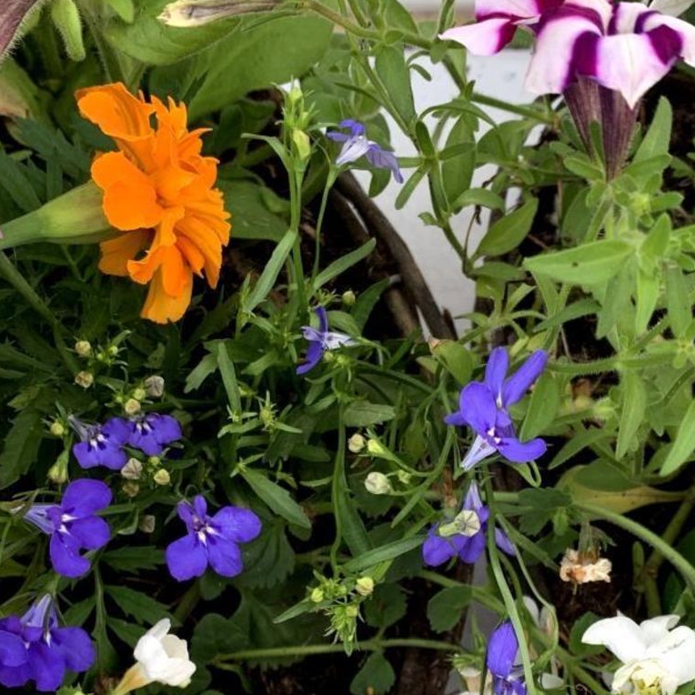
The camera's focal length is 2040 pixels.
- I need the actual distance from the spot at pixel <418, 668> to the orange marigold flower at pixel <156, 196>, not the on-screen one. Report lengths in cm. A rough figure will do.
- 16 cm
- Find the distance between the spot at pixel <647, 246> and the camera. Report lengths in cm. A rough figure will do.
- 42 cm
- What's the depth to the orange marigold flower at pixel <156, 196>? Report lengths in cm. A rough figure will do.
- 46 cm
